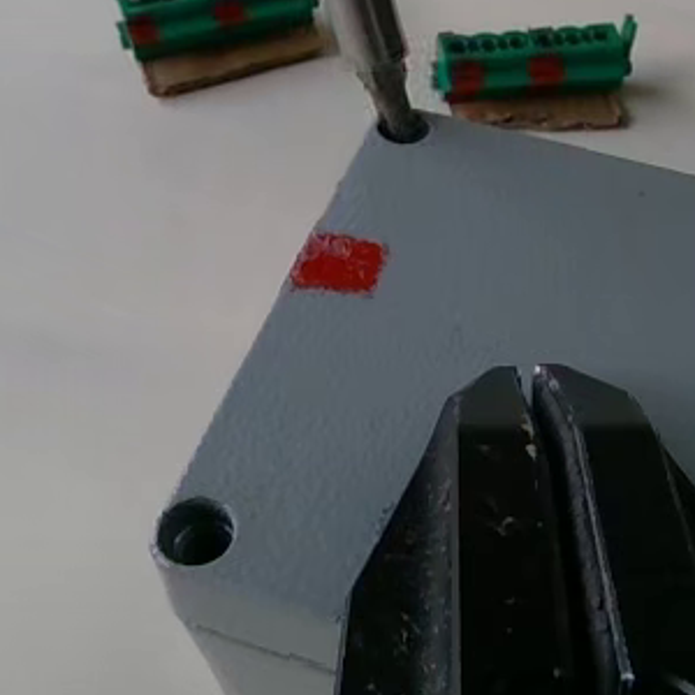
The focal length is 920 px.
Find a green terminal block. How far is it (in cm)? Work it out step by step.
Pixel: (554, 59)
Edges: (435, 69), (629, 52)
Size in the image = √((629 − 435)² + (69 − 52)²) = 195 px
True size ≈ 4.6 cm
Distance = focal length × true size ÷ size in the image = 920 × 4.6 ÷ 195 = 21.7 cm
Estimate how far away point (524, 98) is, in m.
0.22
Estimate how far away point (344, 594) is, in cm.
9.3
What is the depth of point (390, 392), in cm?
10.8
